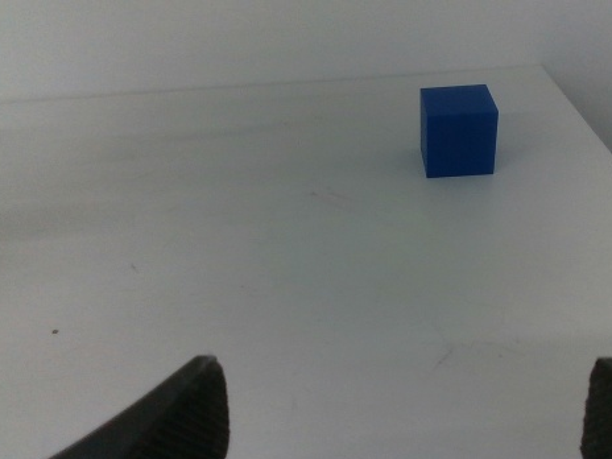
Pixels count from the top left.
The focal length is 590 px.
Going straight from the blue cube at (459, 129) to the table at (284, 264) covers 0.160 m.
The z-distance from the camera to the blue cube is 0.426 m.
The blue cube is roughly 0.055 m across.
